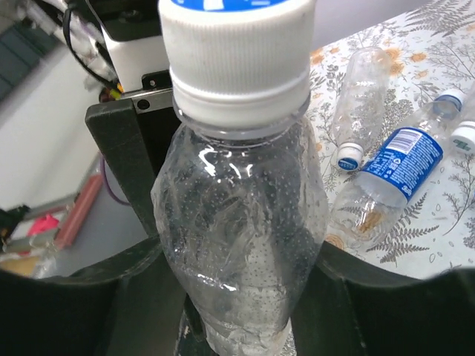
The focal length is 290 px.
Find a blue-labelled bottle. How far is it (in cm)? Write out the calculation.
Position in the image: (369, 204)
Edges: (343, 239), (458, 90)
Apparent size = sqrt((458 - 343)^2 + (239 - 90)^2) = 188 px
Physical size ≈ 23.2 cm
Depth = focal length * physical size / apparent size = 290 * 23.2 / 188 = 35.8 cm
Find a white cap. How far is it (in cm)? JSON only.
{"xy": [238, 53], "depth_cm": 5.3}
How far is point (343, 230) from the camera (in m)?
0.359
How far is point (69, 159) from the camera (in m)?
2.152
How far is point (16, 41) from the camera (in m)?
1.947
